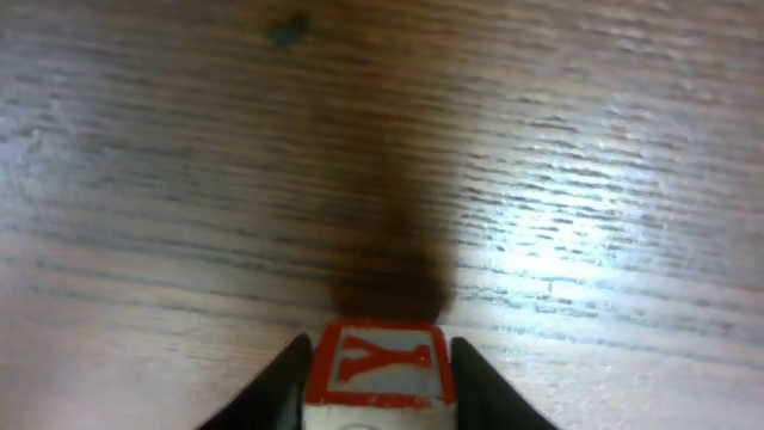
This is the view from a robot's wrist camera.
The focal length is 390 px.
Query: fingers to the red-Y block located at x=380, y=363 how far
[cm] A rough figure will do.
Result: Approx. 2 centimetres
